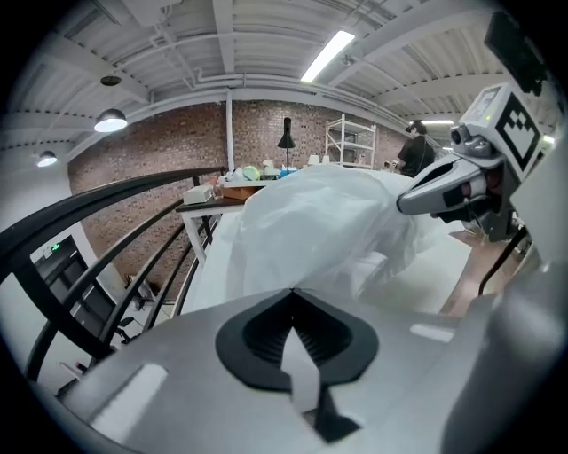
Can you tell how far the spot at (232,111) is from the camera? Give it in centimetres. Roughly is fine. The camera is 210 cm from the spot at (232,111).
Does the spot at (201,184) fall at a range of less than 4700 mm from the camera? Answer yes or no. Yes.
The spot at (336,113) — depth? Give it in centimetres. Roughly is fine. The camera is 259 cm from the spot at (336,113).
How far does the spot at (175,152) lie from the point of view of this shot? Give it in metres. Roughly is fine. Depth: 2.09 m.
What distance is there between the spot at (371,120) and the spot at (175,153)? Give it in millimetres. Somewhere around 4864 mm.
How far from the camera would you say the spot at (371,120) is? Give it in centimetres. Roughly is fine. Looks like 278 cm.
